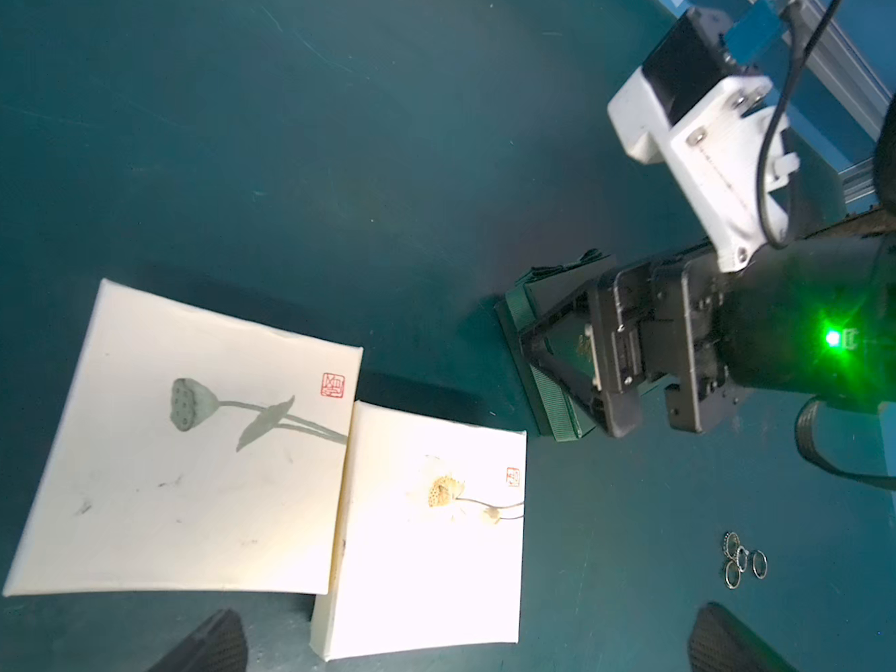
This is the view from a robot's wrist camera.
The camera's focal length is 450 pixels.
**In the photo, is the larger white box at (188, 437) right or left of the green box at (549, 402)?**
left

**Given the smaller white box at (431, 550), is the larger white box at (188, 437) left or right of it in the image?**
left

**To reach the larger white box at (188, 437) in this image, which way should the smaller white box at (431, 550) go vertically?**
up

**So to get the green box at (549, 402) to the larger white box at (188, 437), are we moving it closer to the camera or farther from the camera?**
closer

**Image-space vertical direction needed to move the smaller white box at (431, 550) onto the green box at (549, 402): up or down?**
up

